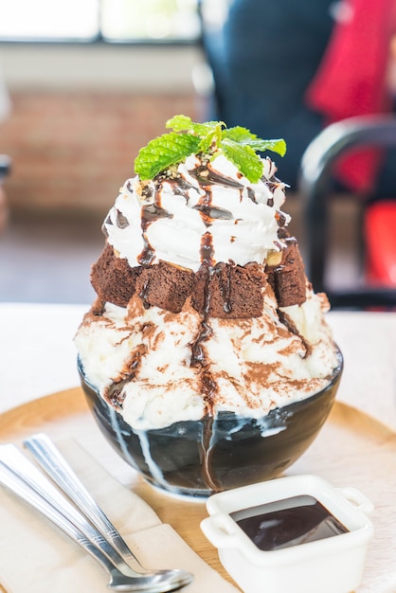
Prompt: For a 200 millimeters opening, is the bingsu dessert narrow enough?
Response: Yes.

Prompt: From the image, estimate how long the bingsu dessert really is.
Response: 209 millimeters.

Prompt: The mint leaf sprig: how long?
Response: 84 millimeters.

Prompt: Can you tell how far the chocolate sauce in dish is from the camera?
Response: 628 millimeters.

